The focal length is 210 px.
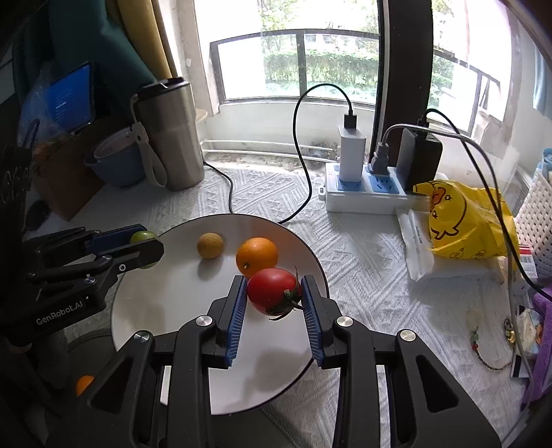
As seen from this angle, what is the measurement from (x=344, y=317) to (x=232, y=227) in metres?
0.149

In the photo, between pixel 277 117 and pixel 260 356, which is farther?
pixel 277 117

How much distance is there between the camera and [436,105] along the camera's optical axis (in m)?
1.128

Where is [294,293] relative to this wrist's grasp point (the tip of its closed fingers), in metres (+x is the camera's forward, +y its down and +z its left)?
(-0.018, 0.001, -0.011)

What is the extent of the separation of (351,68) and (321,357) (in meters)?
1.806

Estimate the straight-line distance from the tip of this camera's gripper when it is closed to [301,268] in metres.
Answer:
0.042

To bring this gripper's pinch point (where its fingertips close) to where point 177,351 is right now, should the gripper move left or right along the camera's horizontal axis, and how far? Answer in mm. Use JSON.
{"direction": "left", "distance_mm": 35}

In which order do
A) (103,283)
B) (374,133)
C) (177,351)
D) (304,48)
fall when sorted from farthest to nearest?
1. (304,48)
2. (374,133)
3. (103,283)
4. (177,351)

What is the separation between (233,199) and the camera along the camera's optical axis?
0.897 ft

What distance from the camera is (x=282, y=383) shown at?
98mm

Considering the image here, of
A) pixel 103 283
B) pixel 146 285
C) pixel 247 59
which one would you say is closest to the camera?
pixel 103 283

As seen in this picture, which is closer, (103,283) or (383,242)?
(103,283)

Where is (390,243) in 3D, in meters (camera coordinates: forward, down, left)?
(0.196, 0.019, -0.122)

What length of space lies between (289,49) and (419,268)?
1792mm

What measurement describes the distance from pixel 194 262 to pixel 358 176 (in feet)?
0.659

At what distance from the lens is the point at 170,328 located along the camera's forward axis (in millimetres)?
148

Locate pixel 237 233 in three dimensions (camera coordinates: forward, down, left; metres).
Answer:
(0.204, 0.008, 0.034)

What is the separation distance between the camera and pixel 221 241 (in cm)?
19.5

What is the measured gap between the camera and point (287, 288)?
0.368 feet

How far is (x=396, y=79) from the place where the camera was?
0.198 metres

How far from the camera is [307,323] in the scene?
3.63 inches

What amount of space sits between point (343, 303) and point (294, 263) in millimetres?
54

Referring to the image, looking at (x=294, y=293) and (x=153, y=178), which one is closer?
(x=294, y=293)

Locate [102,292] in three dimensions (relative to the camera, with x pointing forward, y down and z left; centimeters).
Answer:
(8.9, 3.9, 9.9)

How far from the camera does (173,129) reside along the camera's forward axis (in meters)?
0.232

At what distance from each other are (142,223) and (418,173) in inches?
13.81

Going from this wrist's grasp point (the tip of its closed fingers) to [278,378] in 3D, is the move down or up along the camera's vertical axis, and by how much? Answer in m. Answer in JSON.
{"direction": "down", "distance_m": 0.057}
